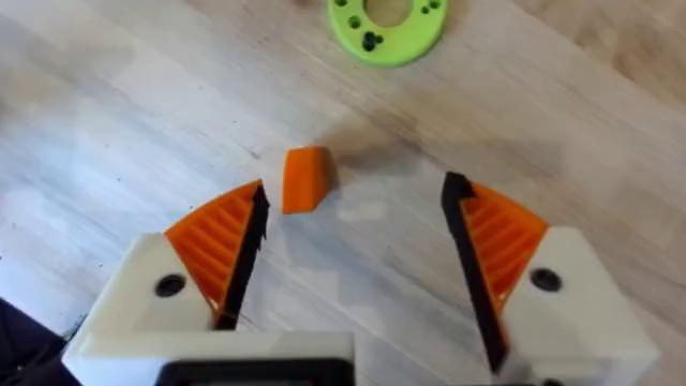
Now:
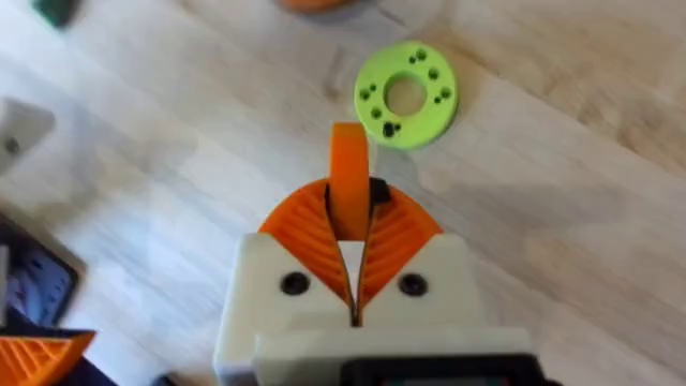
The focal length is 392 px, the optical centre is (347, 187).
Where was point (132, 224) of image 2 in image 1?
[53, 145]
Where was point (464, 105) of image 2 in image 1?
[453, 20]
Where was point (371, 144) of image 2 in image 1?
[347, 59]
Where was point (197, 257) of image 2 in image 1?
[137, 186]
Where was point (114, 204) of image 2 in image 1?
[28, 119]
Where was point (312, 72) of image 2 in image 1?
out of view
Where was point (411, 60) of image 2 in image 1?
out of view
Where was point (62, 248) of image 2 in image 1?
out of view
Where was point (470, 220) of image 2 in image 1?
[452, 148]
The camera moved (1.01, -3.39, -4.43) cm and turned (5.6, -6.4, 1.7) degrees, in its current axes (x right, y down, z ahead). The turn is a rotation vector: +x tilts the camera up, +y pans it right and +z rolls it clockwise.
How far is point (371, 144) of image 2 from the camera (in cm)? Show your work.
Same point in image 1: (347, 59)
Lens distortion: small
Without the rotation = (347, 59) rotated by (-5.6, 6.4, -1.7) degrees = (387, 99)
Disparity in y = 99 - 144 = -45 px
Pixels from centre = 99 - 187 = -88 px
Depth = (focal length * move down - pixels from centre * move ahead) / disparity = (392 * (-3.39) - (-88) * (-4.43)) / (-45) = (-1328.88 - 389.84) / (-45) = -1718.72 / (-45) = 38.2 cm
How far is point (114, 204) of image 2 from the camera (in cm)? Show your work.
Same point in image 1: (28, 119)
Lens distortion: small
Without the rotation = (28, 119) rotated by (-5.6, 6.4, -1.7) degrees = (97, 170)
Disparity in y = 170 - 204 = -34 px
Pixels from centre = 170 - 187 = -17 px
Depth = (focal length * move down - pixels from centre * move ahead) / disparity = (392 * (-3.39) - (-17) * (-4.43)) / (-34) = (-1328.88 - 75.31) / (-34) = -1404.19 / (-34) = 41.3 cm
